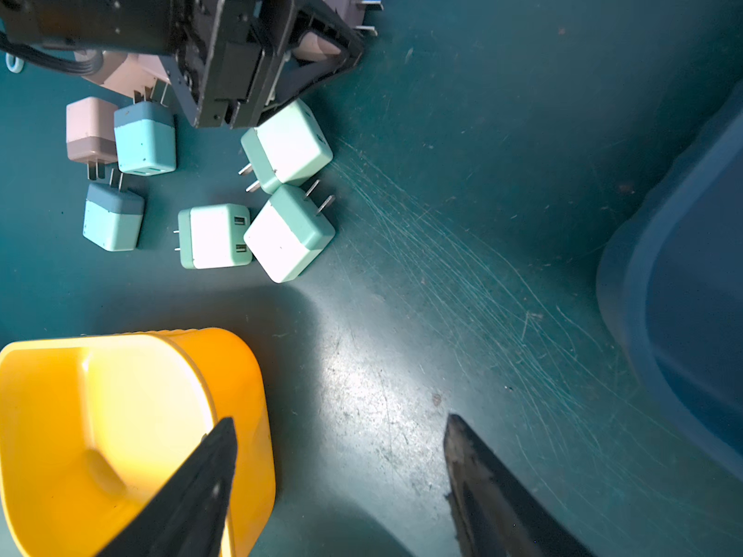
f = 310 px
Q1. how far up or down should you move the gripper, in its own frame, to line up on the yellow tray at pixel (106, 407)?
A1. down 6.3 inches

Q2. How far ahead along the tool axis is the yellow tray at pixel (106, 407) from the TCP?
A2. approximately 5.8 inches

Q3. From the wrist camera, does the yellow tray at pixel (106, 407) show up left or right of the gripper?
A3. left

